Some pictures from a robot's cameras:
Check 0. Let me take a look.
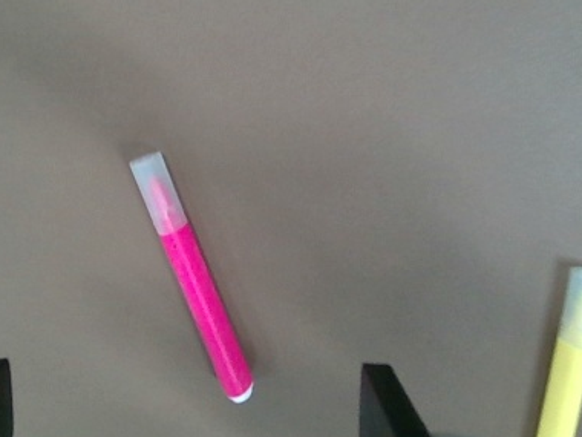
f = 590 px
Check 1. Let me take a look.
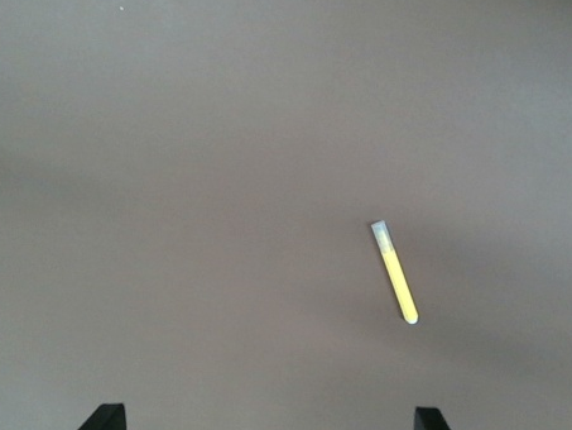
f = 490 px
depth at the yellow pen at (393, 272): 55.7 cm.
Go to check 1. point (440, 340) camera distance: 58.2 cm.
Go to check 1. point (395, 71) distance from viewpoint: 51.0 cm.
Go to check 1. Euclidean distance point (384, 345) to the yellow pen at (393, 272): 9.8 cm.
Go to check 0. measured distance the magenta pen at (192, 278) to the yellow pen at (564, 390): 18.1 cm.
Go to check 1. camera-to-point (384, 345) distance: 58.6 cm.
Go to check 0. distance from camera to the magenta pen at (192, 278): 26.7 cm.
